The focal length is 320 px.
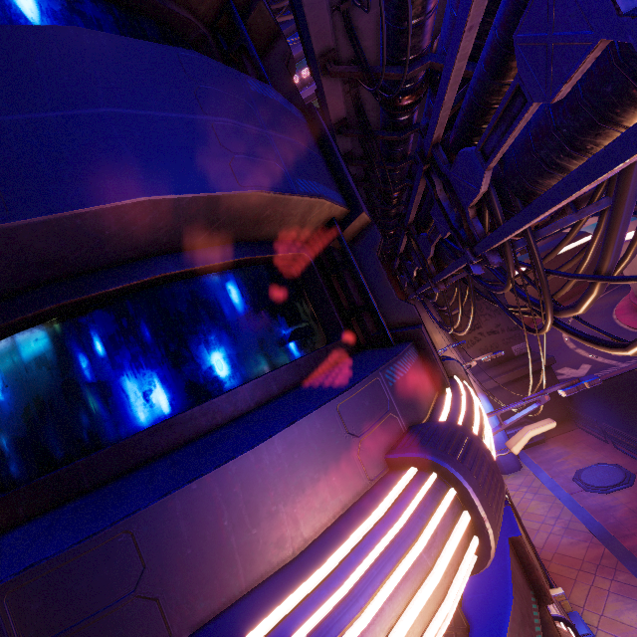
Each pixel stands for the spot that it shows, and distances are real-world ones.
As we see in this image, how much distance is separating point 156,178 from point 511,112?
383cm

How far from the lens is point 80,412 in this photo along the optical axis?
90.0 inches

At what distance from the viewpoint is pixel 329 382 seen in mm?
2617

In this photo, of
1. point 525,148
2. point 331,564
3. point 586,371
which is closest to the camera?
point 331,564

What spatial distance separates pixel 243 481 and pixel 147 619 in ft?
2.36

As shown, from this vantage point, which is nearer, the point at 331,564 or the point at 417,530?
the point at 331,564

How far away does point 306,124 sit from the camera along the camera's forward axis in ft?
12.2

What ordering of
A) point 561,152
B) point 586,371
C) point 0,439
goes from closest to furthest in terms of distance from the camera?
1. point 0,439
2. point 561,152
3. point 586,371

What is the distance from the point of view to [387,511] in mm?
1873

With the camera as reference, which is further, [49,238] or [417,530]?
[49,238]

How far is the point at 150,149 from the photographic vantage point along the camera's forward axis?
7.01ft

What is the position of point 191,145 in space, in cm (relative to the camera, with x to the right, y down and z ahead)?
(-92, -125, 231)

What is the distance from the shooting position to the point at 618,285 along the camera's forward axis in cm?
4912

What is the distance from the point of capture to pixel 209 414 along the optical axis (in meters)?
2.33

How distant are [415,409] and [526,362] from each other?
2124cm

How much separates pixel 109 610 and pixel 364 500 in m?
1.43

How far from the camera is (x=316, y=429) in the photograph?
2135mm

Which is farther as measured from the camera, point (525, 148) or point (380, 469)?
point (525, 148)

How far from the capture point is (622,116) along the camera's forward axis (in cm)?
290

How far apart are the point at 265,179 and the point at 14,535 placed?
2849 millimetres

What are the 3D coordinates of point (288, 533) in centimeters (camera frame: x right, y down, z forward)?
(-18, 125, 184)

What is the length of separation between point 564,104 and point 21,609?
5.62 metres

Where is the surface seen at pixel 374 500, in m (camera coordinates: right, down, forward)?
(0.36, 1.16, 2.04)
